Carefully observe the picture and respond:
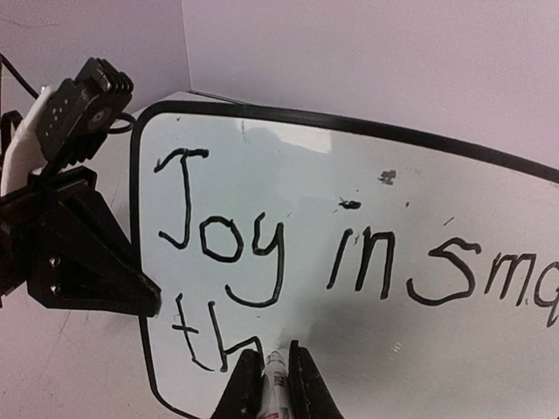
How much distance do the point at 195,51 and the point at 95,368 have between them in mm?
706

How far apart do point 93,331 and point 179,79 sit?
66.1 cm

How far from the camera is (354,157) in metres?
0.106

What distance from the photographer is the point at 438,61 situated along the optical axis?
0.383m

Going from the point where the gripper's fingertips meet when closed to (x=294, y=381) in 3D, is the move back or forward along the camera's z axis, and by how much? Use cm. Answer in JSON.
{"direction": "back", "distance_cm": 2.2}

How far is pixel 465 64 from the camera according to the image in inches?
14.10

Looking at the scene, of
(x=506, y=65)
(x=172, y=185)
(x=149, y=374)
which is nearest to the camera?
(x=172, y=185)

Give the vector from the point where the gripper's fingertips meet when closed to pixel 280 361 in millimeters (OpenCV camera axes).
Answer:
(0, -5, -10)

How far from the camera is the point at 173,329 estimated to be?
0.152 metres

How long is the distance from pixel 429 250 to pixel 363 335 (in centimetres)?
4.8

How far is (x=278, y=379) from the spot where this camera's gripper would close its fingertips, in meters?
0.021

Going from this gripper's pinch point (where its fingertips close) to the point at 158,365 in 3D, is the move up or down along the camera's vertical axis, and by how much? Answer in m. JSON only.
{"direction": "down", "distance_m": 0.048}

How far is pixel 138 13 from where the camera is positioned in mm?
525

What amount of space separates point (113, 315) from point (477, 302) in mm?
304

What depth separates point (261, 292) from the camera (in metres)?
0.130

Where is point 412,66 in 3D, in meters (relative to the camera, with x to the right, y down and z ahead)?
(0.227, -0.232, 0.414)

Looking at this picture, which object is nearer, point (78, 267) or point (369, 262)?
point (369, 262)

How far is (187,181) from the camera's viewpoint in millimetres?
127

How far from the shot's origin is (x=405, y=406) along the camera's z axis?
4.95 inches

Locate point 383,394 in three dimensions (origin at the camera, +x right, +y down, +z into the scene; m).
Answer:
(0.057, 0.095, 0.127)

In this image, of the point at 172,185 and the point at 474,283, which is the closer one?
the point at 474,283

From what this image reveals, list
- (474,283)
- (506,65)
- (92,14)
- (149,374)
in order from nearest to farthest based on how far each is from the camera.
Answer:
(474,283) < (149,374) < (506,65) < (92,14)

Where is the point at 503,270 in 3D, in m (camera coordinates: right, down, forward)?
(0.096, 0.025, 0.098)

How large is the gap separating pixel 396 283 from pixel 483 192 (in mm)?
50

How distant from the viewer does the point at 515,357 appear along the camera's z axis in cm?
10.3

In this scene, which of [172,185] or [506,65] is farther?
[506,65]

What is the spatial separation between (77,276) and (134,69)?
60.1 centimetres
